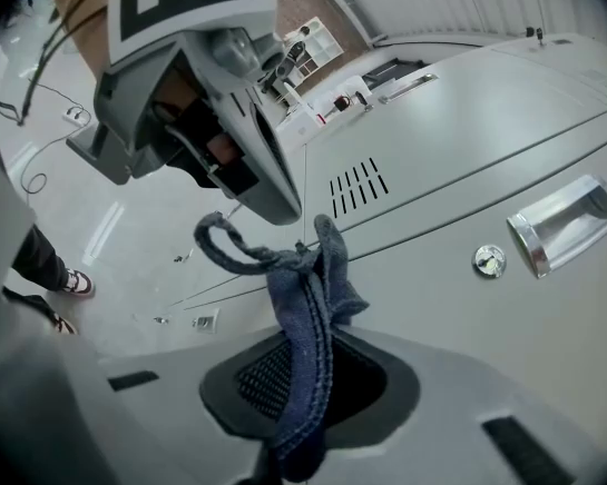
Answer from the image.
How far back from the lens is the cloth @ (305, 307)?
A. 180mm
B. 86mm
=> B. 86mm
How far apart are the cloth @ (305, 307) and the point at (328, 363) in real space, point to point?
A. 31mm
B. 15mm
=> A. 31mm
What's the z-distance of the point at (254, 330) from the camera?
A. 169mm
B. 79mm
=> A. 169mm
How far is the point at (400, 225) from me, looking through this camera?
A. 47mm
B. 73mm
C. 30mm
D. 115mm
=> D. 115mm
